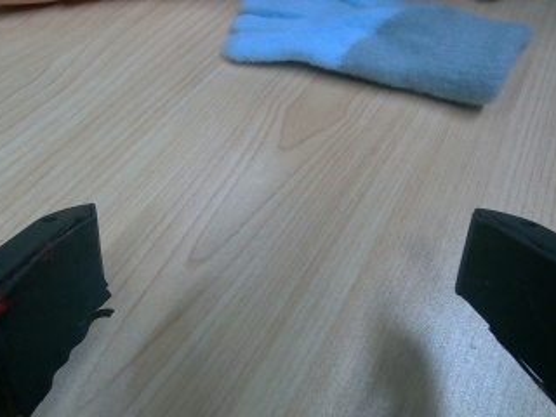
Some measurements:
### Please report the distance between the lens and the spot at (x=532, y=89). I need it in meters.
Close to 0.179 meters.

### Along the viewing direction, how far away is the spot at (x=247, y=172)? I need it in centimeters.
Maybe 14.5 centimeters.

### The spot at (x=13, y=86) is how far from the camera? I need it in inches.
6.8 inches, roughly.

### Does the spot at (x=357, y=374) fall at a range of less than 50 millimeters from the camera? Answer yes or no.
No

